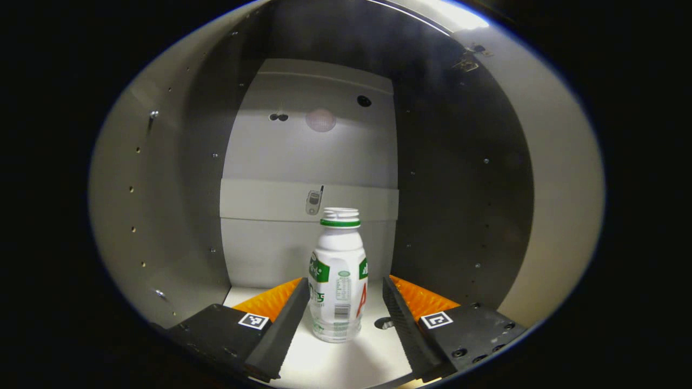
Point 312,159 appears at a camera distance of 30.5 centimetres.
The segment joining point 234,114 and point 312,159 has a length of 19.0 centimetres.
Looking at point 206,262 and point 234,114, the one further back is point 234,114.
